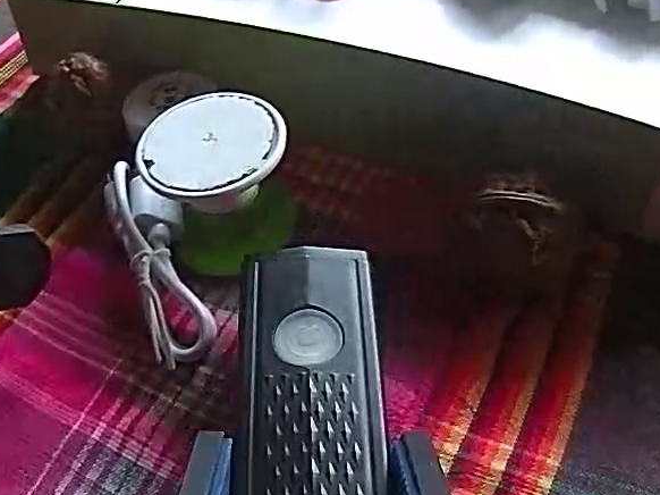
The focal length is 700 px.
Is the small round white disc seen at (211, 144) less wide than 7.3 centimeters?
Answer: Yes.
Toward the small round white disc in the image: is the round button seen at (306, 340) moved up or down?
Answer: Up.
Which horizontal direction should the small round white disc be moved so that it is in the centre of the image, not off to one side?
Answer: Right.
